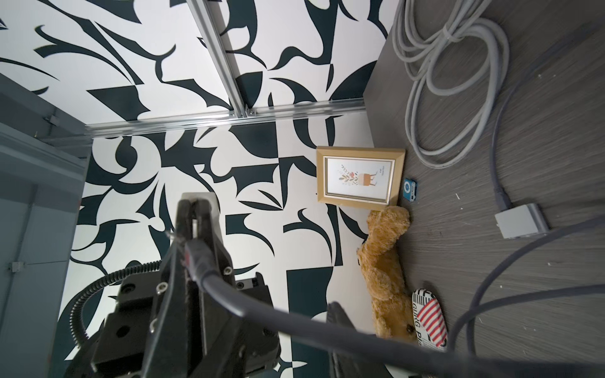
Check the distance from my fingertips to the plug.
0.28m
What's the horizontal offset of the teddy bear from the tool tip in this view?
0.20m right
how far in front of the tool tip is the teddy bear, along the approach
0.31m
